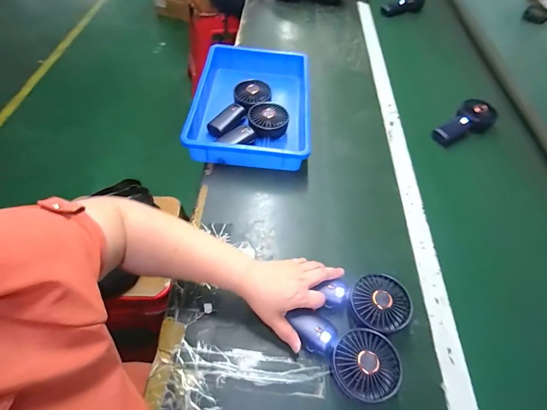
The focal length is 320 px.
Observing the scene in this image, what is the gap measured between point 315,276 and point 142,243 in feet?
0.782

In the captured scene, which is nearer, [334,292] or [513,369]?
[334,292]

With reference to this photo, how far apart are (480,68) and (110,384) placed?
159.2cm

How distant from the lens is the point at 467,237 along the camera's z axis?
91.3cm

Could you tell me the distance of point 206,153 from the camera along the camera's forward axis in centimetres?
61.7

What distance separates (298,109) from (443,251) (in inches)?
23.77

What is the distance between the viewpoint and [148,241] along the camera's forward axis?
401 mm

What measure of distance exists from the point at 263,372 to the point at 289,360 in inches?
1.56

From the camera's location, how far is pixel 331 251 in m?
0.633

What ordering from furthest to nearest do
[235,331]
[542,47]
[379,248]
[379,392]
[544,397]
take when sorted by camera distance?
1. [542,47]
2. [544,397]
3. [379,248]
4. [235,331]
5. [379,392]

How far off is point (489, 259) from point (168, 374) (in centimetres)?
85.6

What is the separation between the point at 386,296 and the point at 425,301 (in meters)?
0.106

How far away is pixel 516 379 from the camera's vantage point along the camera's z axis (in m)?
0.759

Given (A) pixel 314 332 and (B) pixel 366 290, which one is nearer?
(A) pixel 314 332

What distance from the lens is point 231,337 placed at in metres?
0.466

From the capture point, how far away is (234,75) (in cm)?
86.7

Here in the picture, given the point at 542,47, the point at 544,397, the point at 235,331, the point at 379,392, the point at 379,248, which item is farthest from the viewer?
the point at 542,47

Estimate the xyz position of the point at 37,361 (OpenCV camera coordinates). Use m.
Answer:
(-0.142, 0.094, 0.195)

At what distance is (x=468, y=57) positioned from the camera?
1.337 metres

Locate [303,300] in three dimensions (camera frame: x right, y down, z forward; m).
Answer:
(0.041, 0.129, 0.435)

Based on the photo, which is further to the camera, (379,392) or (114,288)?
(114,288)

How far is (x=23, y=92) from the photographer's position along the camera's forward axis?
1.896 meters

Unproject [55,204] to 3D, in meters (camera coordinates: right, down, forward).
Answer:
(-0.211, 0.000, 0.314)
